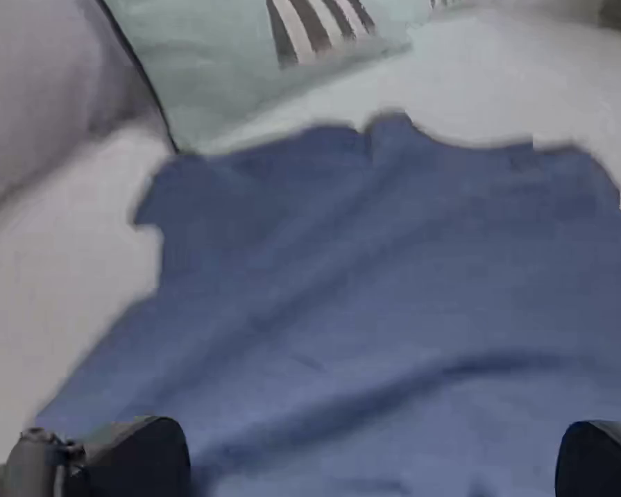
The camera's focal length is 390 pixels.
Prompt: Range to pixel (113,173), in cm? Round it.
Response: 34 centimetres

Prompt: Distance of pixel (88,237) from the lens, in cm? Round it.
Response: 28 centimetres

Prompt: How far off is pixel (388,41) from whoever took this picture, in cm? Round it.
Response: 51 centimetres

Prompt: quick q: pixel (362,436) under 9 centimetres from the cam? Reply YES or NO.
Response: NO

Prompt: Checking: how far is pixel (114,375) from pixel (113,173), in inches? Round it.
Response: 9 inches

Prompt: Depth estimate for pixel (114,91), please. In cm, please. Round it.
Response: 39 centimetres

